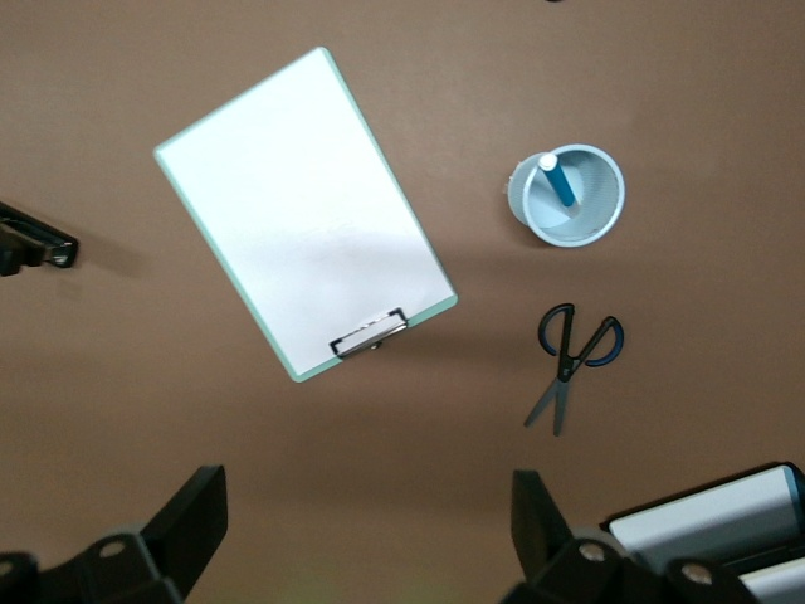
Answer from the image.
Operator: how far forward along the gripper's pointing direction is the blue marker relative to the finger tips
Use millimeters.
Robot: Looks like 261 millimetres.
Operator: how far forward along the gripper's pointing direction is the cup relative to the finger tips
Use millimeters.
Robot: Looks like 325 millimetres.
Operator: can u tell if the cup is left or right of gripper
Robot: Confirmed: right.
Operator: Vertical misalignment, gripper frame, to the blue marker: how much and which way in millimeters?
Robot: I'd say 149 millimetres up.
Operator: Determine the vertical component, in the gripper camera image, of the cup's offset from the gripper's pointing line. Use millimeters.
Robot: 148 millimetres up relative to the gripper axis.
